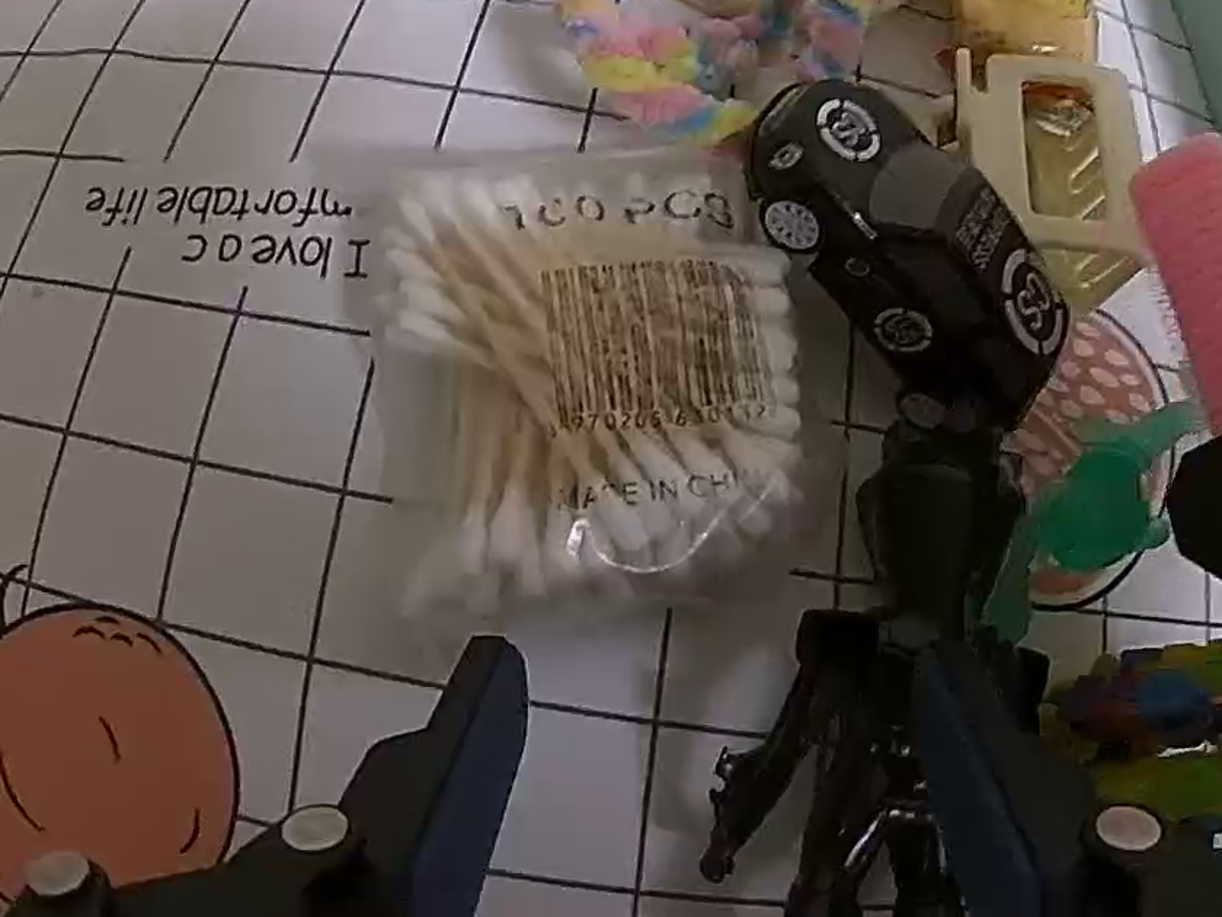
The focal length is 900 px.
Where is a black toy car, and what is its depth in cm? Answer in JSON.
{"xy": [907, 261], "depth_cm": 13.7}
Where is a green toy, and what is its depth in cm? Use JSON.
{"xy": [1096, 494], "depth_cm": 14.6}
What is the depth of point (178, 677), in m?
0.127
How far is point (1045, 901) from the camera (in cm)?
6.6
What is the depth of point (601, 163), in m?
0.145
